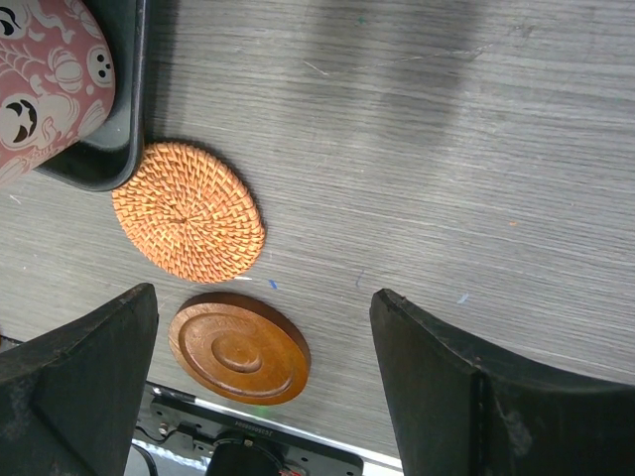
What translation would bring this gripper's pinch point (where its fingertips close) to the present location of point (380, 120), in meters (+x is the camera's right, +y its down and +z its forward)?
(0.048, -0.075, 0.058)

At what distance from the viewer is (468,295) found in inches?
9.94

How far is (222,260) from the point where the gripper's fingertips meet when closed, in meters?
0.128

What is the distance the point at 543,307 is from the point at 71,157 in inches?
11.10

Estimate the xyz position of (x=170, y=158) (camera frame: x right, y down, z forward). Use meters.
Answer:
(-0.082, -0.044, 0.232)

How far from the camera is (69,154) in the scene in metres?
0.241

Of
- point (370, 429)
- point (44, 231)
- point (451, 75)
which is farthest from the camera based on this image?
point (370, 429)

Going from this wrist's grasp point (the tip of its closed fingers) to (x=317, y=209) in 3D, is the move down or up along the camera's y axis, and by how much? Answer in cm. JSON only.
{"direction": "up", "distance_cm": 3.6}

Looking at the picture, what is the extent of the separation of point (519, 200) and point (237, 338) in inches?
7.96

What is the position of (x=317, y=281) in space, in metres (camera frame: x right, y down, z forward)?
(-0.001, 0.027, 0.270)

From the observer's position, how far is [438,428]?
93 mm

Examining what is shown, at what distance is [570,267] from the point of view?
230 mm

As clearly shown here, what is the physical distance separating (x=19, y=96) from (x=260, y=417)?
31.3 cm

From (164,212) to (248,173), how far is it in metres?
0.063

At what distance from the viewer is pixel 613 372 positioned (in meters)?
0.263

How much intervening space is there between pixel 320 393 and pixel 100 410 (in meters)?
0.256

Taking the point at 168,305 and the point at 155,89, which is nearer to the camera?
the point at 155,89

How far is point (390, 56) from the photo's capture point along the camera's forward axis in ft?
0.624

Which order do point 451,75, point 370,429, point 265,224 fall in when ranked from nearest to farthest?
point 451,75 < point 265,224 < point 370,429

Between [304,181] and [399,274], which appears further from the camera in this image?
[399,274]

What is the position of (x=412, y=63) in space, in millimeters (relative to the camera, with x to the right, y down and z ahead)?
(40, -75, 190)

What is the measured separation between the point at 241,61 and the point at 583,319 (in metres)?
0.225

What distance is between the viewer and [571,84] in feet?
0.604

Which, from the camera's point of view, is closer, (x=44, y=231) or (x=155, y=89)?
(x=155, y=89)

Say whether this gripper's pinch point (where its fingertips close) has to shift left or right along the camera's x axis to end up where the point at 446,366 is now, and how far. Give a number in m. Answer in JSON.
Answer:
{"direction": "right", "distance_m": 0.045}

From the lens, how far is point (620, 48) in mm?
175

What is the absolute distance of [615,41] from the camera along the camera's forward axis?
174 millimetres
